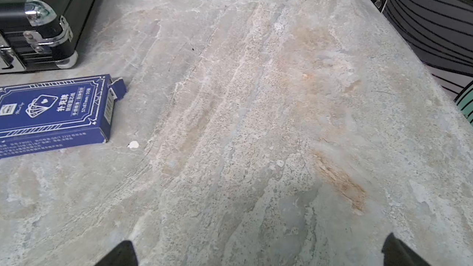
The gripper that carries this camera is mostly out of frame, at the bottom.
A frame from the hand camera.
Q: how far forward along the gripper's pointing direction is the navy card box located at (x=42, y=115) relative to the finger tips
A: Approx. 0.113 meters.
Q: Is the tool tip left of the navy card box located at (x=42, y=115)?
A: No.
